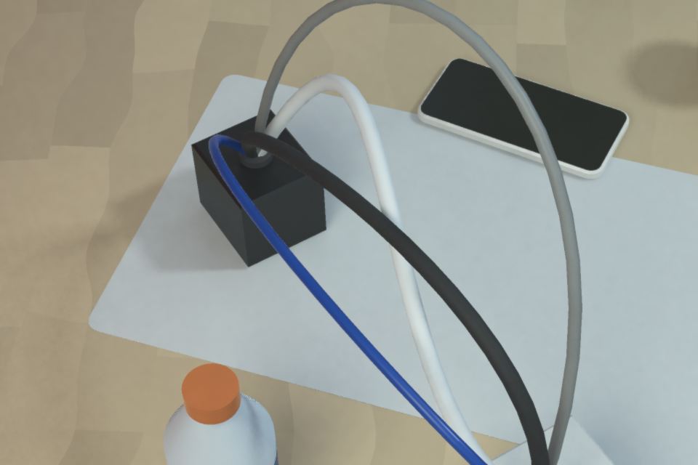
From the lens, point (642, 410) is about 94.8 cm away.
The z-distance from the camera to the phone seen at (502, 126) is 110.2 cm.
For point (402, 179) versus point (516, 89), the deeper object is point (402, 179).
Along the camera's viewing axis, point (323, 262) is 103.4 cm out.
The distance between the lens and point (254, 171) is 100.4 cm.
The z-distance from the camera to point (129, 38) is 119.0 cm.
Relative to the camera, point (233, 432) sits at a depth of 78.7 cm.
